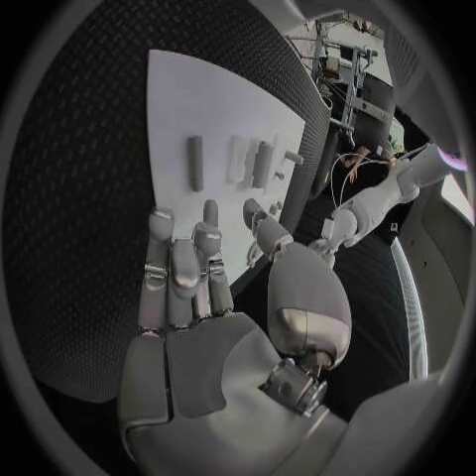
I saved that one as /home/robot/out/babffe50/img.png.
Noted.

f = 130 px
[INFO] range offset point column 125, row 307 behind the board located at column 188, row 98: 4.6 cm
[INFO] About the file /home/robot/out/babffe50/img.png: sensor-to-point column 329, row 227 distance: 34.2 cm
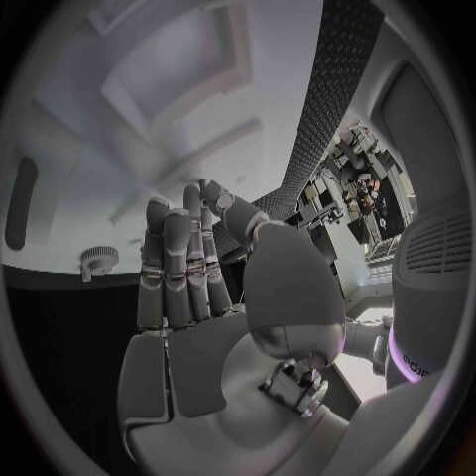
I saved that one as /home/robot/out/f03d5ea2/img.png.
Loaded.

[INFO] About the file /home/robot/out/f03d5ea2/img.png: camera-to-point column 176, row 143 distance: 8.7 cm
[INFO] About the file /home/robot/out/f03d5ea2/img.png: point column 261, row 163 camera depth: 16.0 cm
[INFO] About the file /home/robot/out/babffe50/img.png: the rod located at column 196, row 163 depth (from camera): 13.1 cm
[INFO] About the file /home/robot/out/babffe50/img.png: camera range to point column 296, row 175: 41.9 cm
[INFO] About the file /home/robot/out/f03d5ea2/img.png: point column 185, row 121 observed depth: 7.6 cm
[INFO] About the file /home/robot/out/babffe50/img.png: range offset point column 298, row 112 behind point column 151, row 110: 17.3 cm
